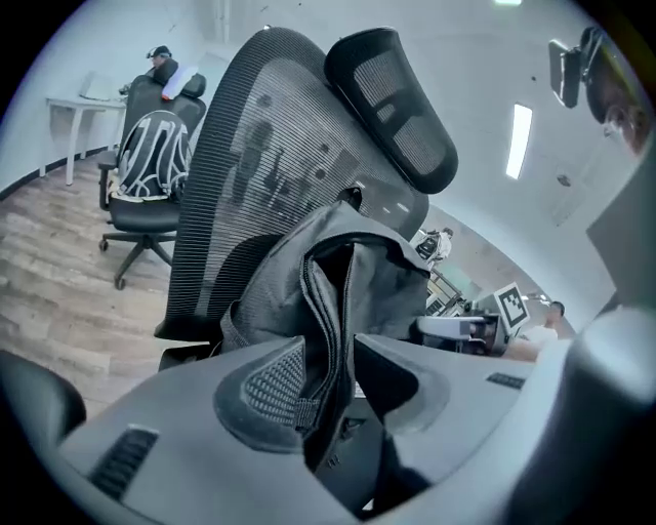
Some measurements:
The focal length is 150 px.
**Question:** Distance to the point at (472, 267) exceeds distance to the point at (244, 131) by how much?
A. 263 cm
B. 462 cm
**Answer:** A. 263 cm

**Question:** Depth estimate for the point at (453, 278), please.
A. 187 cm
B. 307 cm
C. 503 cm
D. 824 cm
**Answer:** B. 307 cm

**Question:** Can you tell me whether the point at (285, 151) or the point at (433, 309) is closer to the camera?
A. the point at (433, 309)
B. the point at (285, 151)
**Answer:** B. the point at (285, 151)

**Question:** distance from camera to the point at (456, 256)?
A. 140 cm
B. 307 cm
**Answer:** B. 307 cm

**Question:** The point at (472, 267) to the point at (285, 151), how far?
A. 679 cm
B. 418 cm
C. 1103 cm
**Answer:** B. 418 cm

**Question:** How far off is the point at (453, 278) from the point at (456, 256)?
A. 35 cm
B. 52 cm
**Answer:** B. 52 cm

